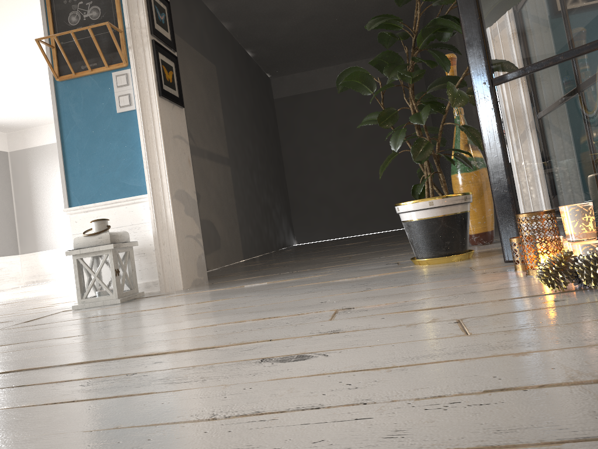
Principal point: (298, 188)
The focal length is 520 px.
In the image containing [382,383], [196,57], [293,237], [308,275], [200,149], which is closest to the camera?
[382,383]

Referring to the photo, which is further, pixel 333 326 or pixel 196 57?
pixel 196 57

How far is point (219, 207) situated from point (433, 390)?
4713 millimetres

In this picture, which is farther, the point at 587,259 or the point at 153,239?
the point at 153,239

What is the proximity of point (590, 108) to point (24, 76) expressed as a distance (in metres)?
7.62

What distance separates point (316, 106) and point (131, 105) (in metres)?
6.15

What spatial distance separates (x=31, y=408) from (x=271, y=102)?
8255mm

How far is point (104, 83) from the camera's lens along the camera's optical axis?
3.23 m

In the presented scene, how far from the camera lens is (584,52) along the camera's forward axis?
1601mm

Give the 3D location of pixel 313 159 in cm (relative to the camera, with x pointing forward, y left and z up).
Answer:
(907, -26, 51)

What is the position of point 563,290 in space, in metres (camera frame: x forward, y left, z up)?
(1.23, -0.63, -0.24)

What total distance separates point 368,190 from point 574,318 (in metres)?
7.94

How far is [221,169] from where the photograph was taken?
559cm

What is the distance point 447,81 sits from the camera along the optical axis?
7.94ft

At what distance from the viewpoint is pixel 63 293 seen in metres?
4.79

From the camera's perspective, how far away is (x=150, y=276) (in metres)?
3.11

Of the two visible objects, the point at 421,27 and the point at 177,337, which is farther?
the point at 421,27

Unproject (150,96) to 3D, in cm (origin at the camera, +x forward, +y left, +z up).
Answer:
(314, 90, 56)

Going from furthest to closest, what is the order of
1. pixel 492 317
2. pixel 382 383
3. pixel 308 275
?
pixel 308 275
pixel 492 317
pixel 382 383

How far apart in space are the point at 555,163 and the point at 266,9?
5.30m

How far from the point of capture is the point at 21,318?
2.75 meters

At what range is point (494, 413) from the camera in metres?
0.59

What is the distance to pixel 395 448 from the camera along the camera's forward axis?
54 centimetres
